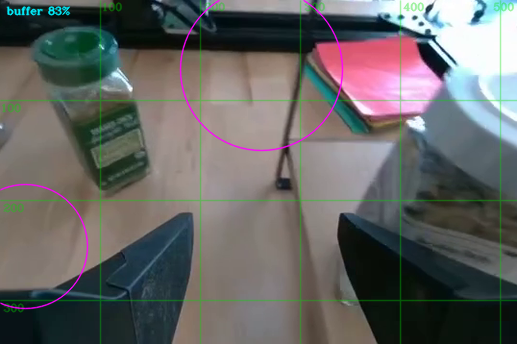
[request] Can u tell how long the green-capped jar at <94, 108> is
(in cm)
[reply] 10.9
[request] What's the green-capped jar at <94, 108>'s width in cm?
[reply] 4.4
